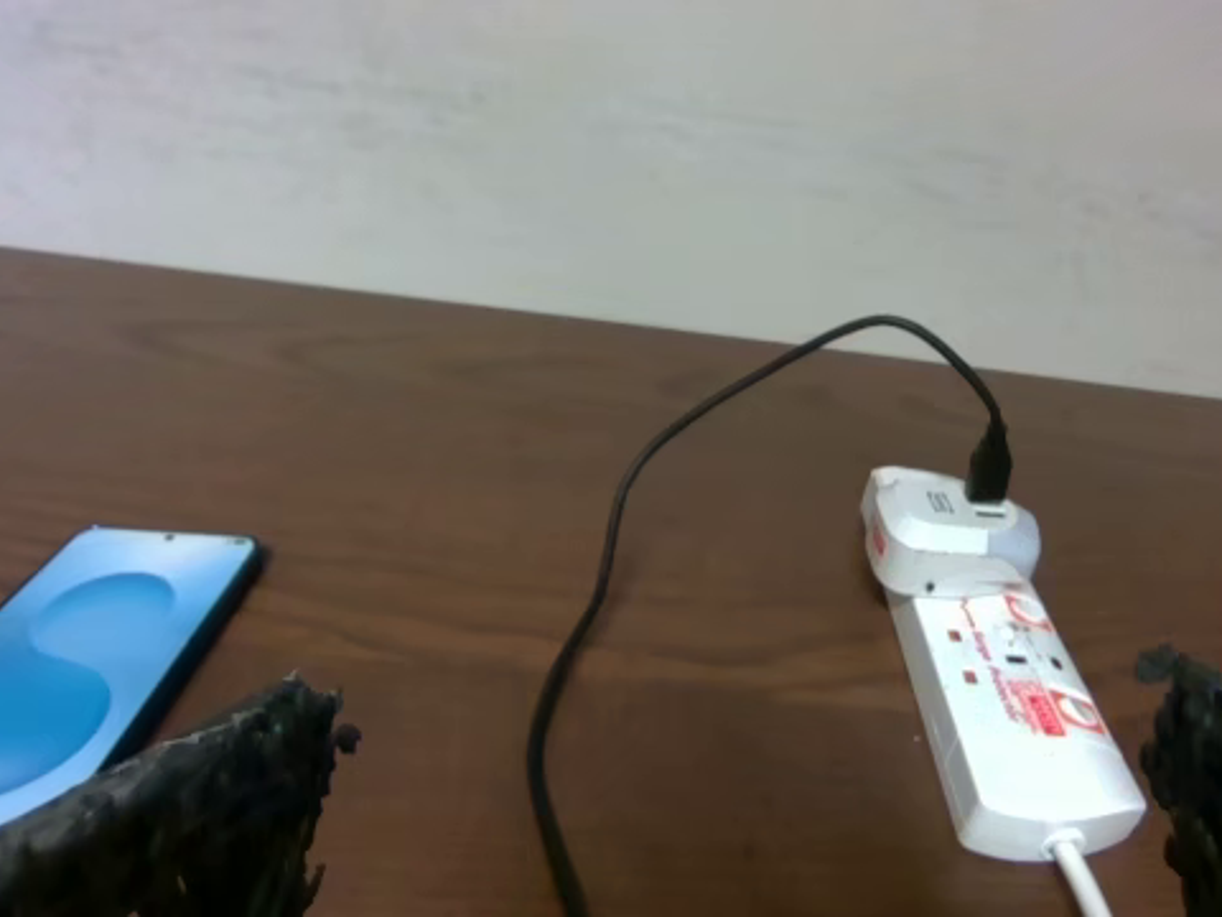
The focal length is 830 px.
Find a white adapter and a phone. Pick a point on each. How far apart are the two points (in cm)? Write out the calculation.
White adapter: at (1045, 798), depth ≈ 25.8 cm
Phone: at (44, 699), depth ≈ 26.3 cm
Gap in the image plane ≈ 32.1 cm
Depth gap = 26.3 − 25.8 = 0.5 cm
Distance = √(gap in the image plane² + depth gap²) = √(32.1² + 0.5²) = 32.1 cm
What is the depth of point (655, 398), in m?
0.508
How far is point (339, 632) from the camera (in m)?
0.317
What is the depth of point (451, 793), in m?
0.265
